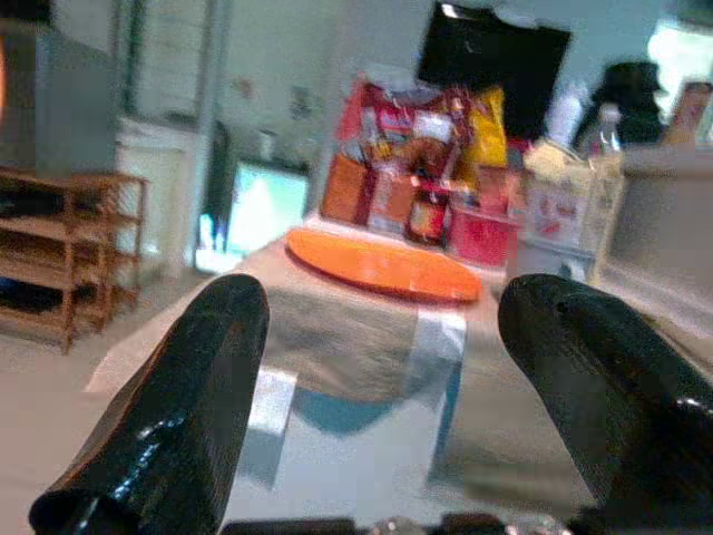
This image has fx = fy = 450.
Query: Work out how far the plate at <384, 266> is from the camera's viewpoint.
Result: 48.2cm from the camera.
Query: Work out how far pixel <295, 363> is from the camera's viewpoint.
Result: 41.5cm from the camera.
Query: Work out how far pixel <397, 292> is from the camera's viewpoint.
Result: 40.9cm from the camera.
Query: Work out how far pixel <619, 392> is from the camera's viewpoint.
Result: 6.4cm from the camera.
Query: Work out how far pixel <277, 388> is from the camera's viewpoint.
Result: 41.4cm from the camera.
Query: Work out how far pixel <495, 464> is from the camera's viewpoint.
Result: 42.4cm from the camera.
